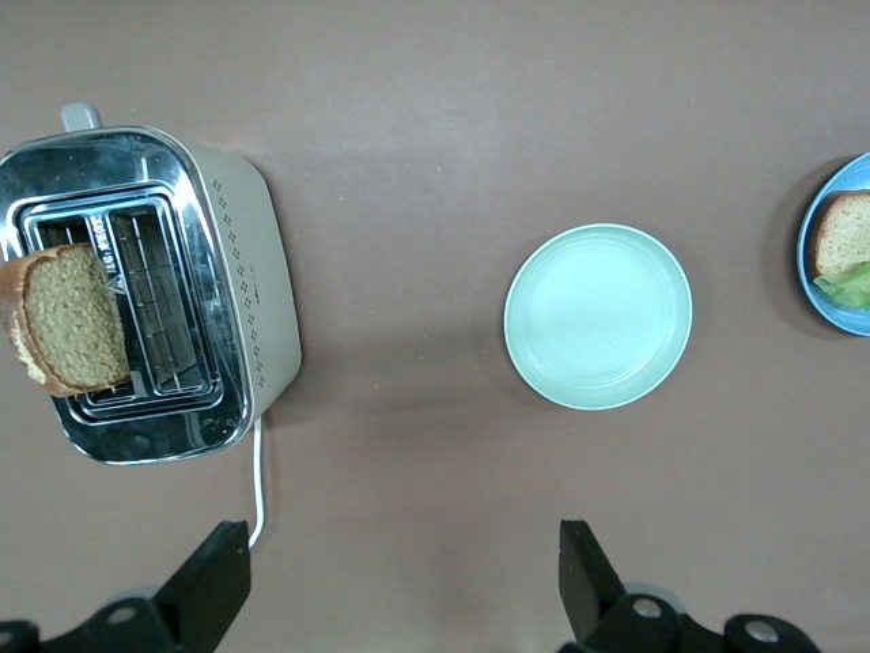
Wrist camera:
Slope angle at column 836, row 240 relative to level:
1°
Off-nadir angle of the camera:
11°
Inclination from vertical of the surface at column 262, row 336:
1°
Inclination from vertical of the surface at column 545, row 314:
88°
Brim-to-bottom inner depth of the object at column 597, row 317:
1.5 cm
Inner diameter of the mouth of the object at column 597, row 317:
18.7 cm
